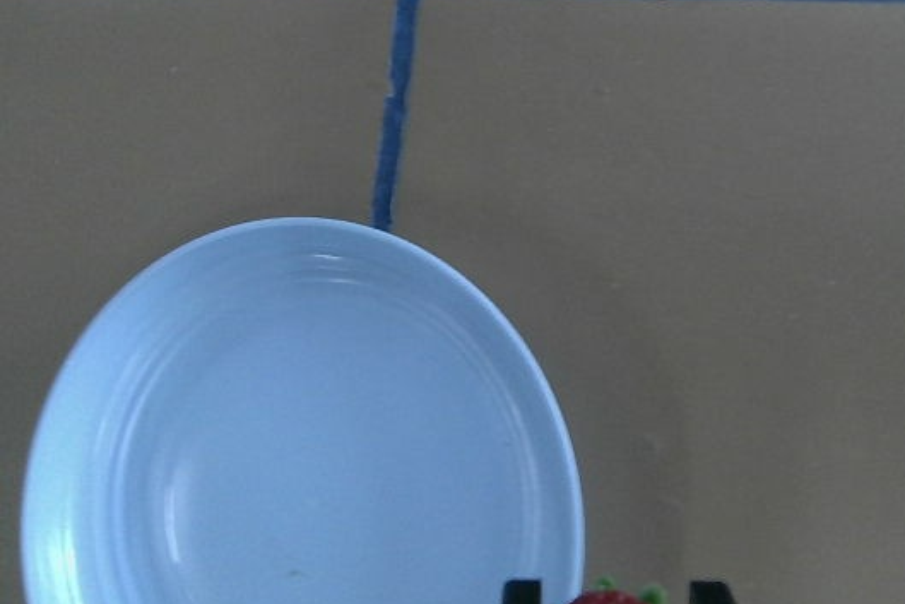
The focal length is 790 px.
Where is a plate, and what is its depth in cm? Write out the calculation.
Pixel: (300, 442)
Opposite edges: (41, 415), (561, 415)
Apparent size = 561 - 41 = 520 px
Real size ≈ 18.8 cm
Depth = focal length * real size / apparent size = 790 * 18.8 / 520 = 28.6 cm
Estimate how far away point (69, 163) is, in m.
0.330
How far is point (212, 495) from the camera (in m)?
0.294
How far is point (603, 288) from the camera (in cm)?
28.3
